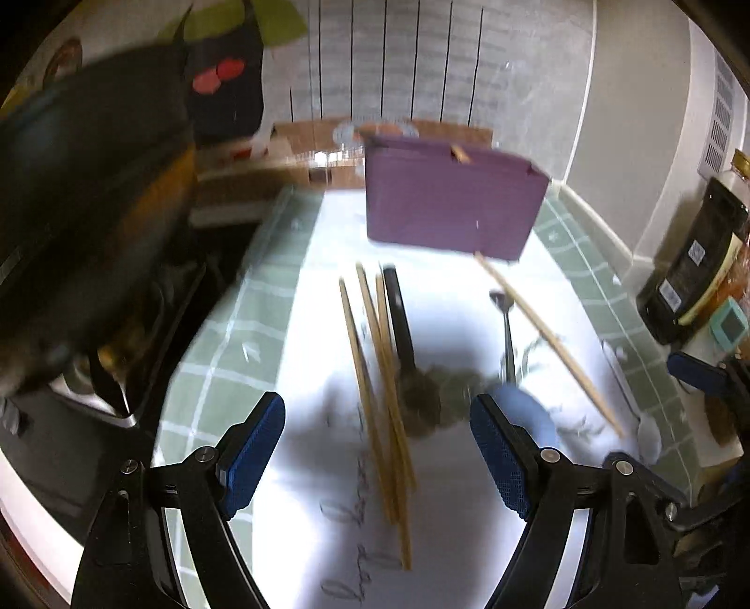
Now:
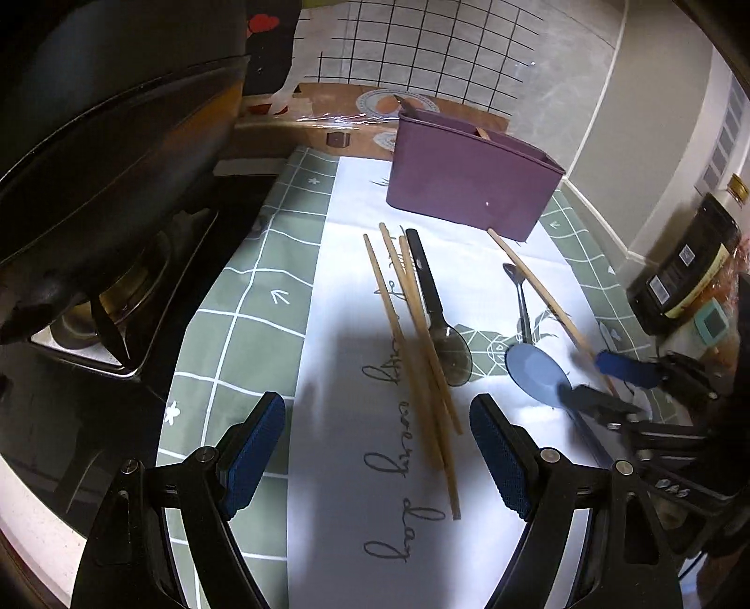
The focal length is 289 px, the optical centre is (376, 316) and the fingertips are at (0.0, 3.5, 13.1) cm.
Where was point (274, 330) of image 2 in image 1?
[245, 386]
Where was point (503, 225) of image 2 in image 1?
[492, 245]
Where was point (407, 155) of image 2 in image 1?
[378, 189]
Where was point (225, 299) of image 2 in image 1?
[203, 356]
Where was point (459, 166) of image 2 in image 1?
[434, 192]
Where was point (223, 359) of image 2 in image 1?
[199, 413]
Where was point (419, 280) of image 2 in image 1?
[392, 322]
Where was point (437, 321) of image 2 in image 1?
[407, 366]
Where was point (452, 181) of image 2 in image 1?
[429, 209]
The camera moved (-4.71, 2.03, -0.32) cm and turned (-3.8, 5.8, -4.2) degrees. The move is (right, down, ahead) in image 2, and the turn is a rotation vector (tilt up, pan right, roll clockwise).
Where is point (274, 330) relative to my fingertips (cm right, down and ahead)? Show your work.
Same point in image 1: (245, 386)
Lens distortion: too large to triangulate
Depth by eye ≈ 18.1 cm
Right of the camera ≈ -6.7 cm
Down from the camera ≈ 1.0 cm
Offset = (right, down, depth) − fingertips = (-6.7, 1.0, 18.1) − (0.0, 3.5, 13.1) = (-6.7, -2.5, 5.0) cm
Would closing now pinch that exact spot? no
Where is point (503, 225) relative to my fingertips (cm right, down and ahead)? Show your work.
Same point in image 1: (492, 245)
Lens distortion: too large to triangulate
Depth by eye ≈ 30.4 cm
Right of the camera ≈ 14.9 cm
Down from the camera ≈ -10.7 cm
Offset = (right, down, depth) − fingertips = (14.9, -10.7, 30.4) − (0.0, 3.5, 13.1) = (14.9, -14.2, 17.3) cm
Would closing now pinch that exact spot? no
